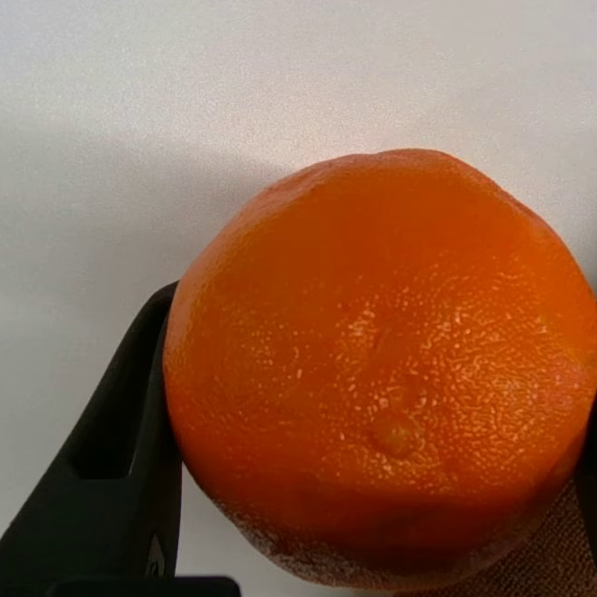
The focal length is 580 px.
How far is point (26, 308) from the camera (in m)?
0.139
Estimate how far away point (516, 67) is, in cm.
14.0
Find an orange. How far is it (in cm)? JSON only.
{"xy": [385, 339], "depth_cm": 7.4}
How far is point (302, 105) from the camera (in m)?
0.137
